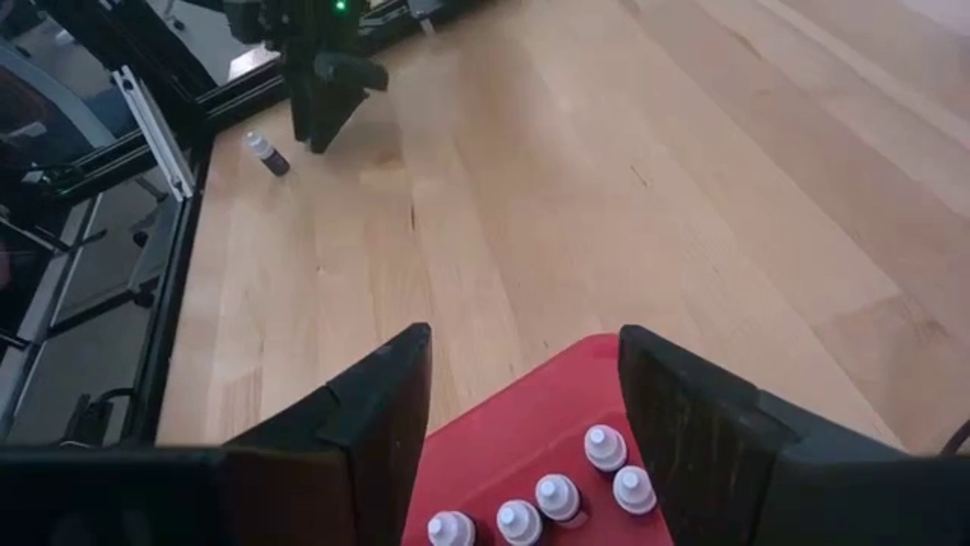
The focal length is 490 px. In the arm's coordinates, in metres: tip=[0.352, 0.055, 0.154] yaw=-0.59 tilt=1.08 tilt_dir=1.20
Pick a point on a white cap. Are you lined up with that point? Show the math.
White cap: pixel (634, 495)
Going straight down, the gripper lands at: (623, 497)
Gap right in the image ~ 0.005 m
Gap up in the image ~ 0.000 m
Image right, in the arm's axes = (cos(yaw), sin(yaw)) = (cos(-0.59), sin(-0.59)) = (0.831, -0.556)
Image up, in the arm's axes = (-sin(yaw), cos(yaw)) = (0.556, 0.831)
Move = gap right * image right + gap up * image up = 0.005 * (0.831, -0.556) + 0.000 * (0.556, 0.831) = (0.004, -0.003) m
Goal = tip + move = (0.352, 0.055) + (0.004, -0.003) = (0.356, 0.052) m
Distance to move = sqrt(0.004**2 + (-0.003)**2) = 0.005 m
Lined up (within 0.02 m)? 0.005 < 0.02, so yes
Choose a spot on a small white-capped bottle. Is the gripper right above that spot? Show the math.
Small white-capped bottle: pixel (449, 524)
Going straight down, the gripper lands at: (623, 497)
Gap right in the image ~ -0.073 m
Gap up in the image ~ -0.007 m
Image right, in the arm's axes = (cos(yaw), sin(yaw)) = (cos(-0.59), sin(-0.59)) = (0.831, -0.556)
Image up, in the arm's axes = (-sin(yaw), cos(yaw)) = (0.556, 0.831)
Move = gap right * image right + gap up * image up = -0.073 * (0.831, -0.556) + (-0.007) * (0.556, 0.831) = (-0.065, 0.035) m
Goal = tip + move = (0.352, 0.055) + (-0.065, 0.035) = (0.287, 0.090) m
Distance to move = sqrt((-0.065)**2 + 0.035**2) = 0.074 m
Lined up (within 0.02 m)? 0.074 >= 0.02, so no
